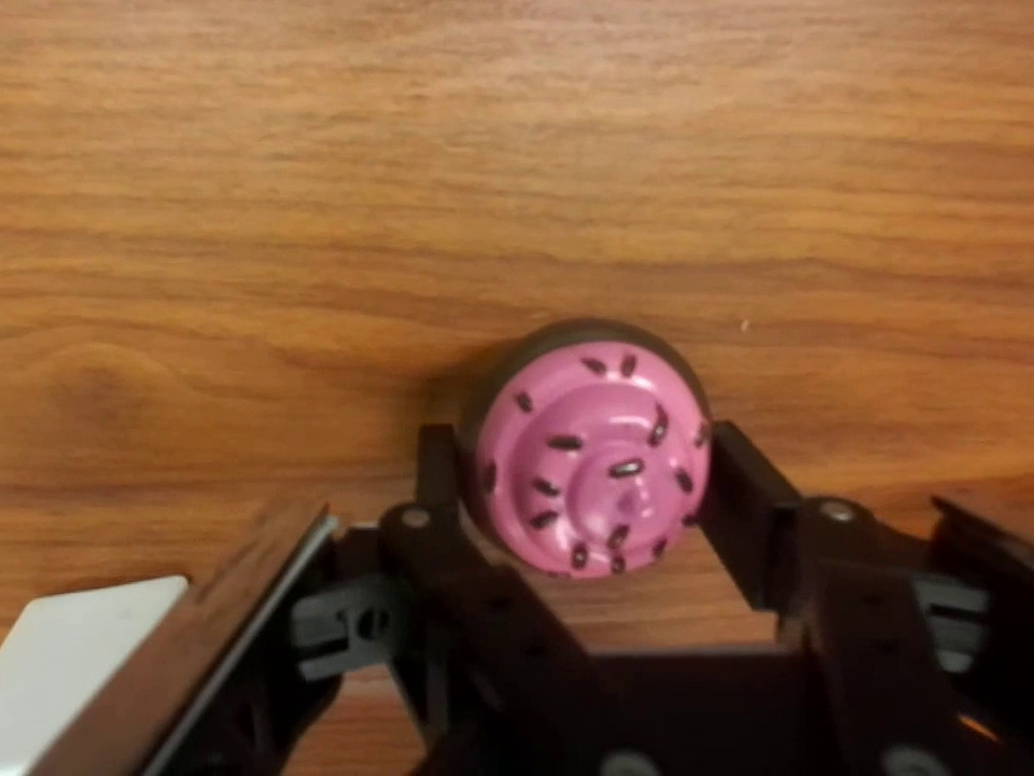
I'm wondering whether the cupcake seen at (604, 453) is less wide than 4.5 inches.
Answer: yes
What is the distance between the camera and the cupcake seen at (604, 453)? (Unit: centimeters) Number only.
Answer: 14.3
